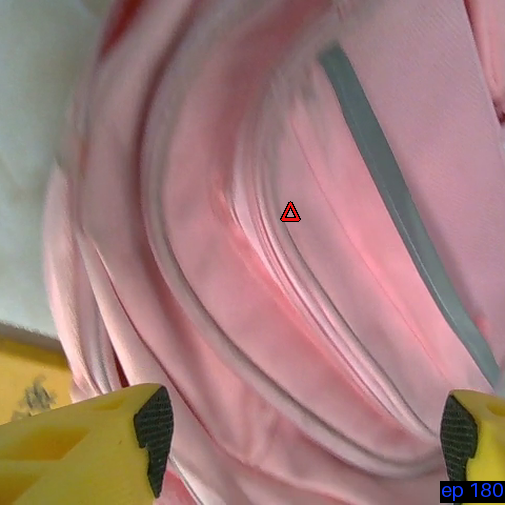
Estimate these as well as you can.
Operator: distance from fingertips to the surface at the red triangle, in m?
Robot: About 0.08 m.
